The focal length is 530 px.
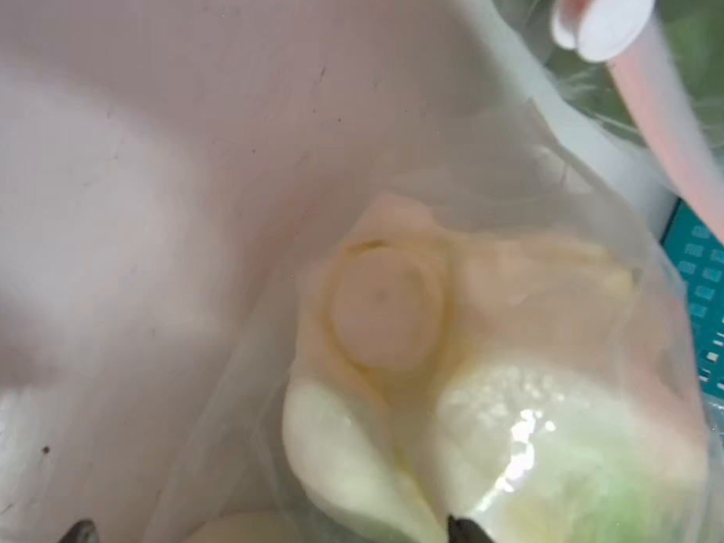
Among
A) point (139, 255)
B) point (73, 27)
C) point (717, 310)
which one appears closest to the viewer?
point (73, 27)

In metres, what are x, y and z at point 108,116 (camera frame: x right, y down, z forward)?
(-0.049, -0.028, 0.094)

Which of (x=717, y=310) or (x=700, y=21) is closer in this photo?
(x=700, y=21)

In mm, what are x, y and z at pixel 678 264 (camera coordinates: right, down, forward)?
(191, -5, 368)

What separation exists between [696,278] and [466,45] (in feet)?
0.863

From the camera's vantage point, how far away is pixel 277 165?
12.8 centimetres

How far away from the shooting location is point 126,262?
0.349 ft

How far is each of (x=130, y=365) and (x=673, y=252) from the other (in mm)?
356

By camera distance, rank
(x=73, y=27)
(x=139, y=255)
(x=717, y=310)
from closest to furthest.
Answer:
1. (x=73, y=27)
2. (x=139, y=255)
3. (x=717, y=310)

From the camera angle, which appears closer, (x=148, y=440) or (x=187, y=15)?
(x=187, y=15)

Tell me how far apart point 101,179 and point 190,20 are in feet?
0.113

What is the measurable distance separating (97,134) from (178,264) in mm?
34

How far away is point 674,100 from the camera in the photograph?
5.47 inches

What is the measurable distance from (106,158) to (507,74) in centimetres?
14.1

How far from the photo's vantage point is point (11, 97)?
3.17 inches

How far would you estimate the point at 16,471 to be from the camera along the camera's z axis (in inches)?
4.09

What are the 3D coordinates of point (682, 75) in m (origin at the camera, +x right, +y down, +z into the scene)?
(0.071, -0.042, 0.133)

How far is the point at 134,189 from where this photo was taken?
0.102 meters

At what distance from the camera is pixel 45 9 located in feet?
0.264

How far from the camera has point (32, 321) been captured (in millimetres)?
96

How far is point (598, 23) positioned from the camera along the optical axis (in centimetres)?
10.9
